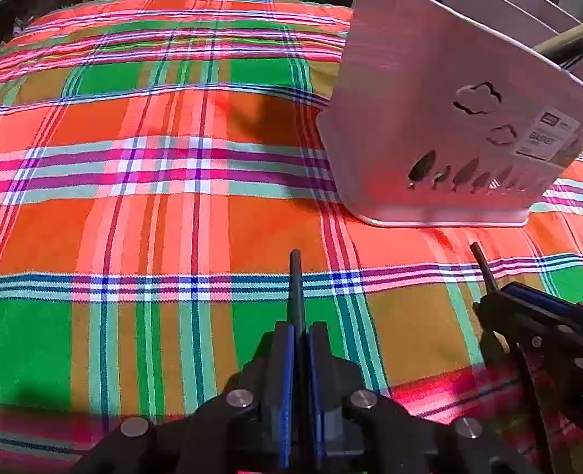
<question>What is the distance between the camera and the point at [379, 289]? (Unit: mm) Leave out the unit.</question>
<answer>145</answer>
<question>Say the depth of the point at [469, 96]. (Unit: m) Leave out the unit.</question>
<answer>0.112</answer>
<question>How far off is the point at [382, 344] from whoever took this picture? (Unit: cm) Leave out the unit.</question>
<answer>13.0</answer>
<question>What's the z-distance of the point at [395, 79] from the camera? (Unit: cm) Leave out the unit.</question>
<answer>12.0</answer>
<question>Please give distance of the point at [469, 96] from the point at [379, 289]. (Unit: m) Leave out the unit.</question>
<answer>0.090</answer>
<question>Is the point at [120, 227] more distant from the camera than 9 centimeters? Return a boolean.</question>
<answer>True</answer>
